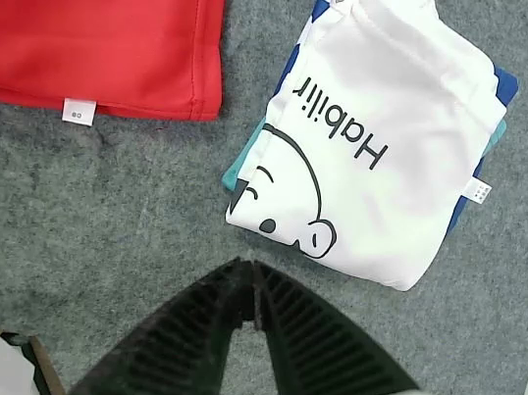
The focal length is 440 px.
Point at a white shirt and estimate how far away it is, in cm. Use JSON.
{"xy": [407, 73], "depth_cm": 25.8}
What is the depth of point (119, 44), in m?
0.244
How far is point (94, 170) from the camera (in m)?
0.263
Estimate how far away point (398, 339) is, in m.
0.381
